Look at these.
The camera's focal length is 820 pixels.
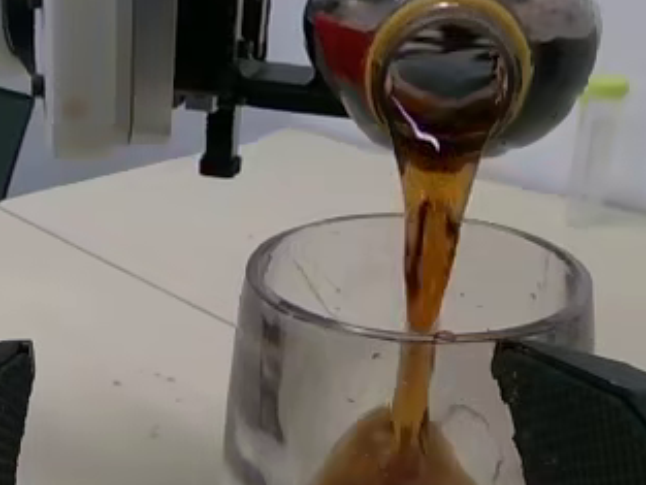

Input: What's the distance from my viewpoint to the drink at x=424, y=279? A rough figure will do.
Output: Depth: 154 millimeters.
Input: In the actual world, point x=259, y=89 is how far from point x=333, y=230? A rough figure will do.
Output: Around 81 millimeters, point to point.
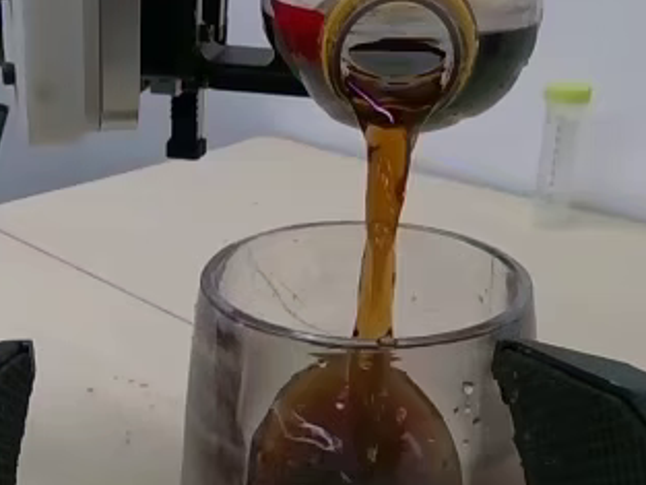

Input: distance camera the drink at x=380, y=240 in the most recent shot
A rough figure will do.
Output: I'd say 146 millimeters.
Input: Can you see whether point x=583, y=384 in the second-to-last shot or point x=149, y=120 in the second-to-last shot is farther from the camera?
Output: Point x=149, y=120 in the second-to-last shot sits farther back.
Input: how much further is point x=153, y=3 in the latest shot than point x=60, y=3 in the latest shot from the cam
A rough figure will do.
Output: Just about 32 millimeters.
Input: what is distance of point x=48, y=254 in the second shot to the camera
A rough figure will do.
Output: 607 millimeters or so.
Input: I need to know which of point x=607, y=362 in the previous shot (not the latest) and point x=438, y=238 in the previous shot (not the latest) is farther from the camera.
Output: Point x=438, y=238 in the previous shot (not the latest) is deeper.
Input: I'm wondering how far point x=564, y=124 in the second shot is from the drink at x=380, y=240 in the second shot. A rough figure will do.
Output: Straight line: 587 millimeters.
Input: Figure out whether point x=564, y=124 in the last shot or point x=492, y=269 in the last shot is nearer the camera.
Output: Point x=492, y=269 in the last shot, by the look of it.
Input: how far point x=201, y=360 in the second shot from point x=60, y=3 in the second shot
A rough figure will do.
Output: About 85 millimeters apart.
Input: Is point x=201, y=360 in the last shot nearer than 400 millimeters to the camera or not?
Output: yes
